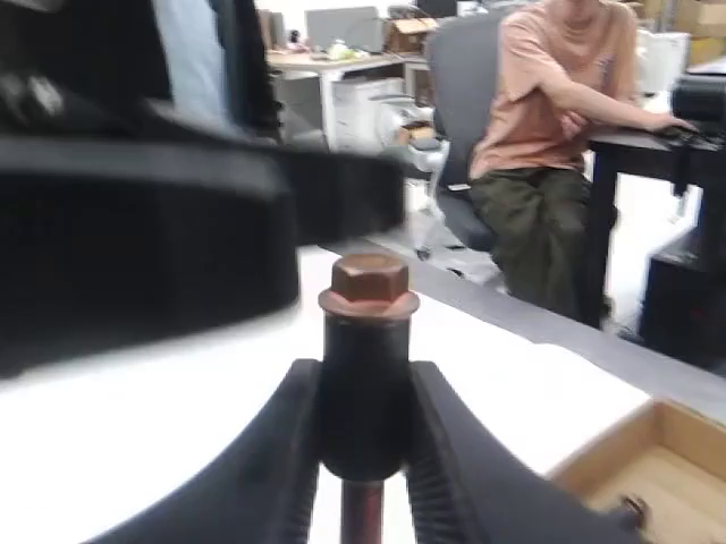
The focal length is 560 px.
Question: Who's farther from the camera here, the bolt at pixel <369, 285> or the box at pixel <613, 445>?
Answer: box

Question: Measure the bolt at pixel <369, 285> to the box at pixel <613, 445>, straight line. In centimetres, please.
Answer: 36.4

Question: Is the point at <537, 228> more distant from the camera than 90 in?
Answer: No

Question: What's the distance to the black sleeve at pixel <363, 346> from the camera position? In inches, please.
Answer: 4.1

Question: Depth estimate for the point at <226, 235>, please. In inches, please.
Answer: 2.7

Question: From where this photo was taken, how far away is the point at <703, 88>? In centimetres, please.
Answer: 87.0

